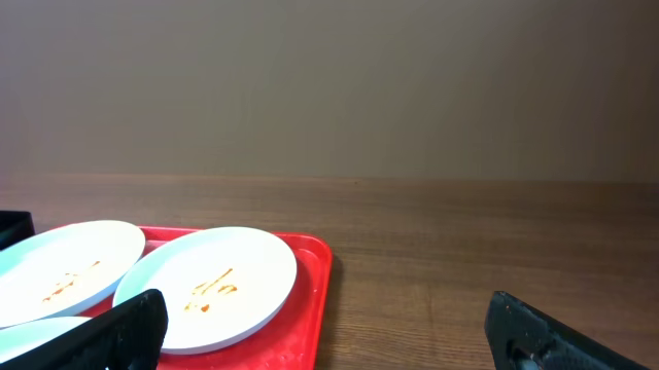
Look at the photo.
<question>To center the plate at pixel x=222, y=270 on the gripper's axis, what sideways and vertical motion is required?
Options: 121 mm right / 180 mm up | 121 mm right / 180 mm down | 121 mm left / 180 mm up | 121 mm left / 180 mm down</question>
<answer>121 mm left / 180 mm down</answer>
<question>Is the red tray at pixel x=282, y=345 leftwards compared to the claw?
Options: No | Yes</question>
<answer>Yes</answer>
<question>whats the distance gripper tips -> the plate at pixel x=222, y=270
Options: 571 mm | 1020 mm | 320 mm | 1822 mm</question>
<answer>320 mm</answer>
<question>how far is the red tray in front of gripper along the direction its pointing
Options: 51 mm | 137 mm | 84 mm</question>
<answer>137 mm</answer>
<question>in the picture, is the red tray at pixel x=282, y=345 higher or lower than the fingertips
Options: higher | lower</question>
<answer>lower</answer>
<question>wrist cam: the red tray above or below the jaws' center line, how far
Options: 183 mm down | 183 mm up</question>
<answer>183 mm down</answer>
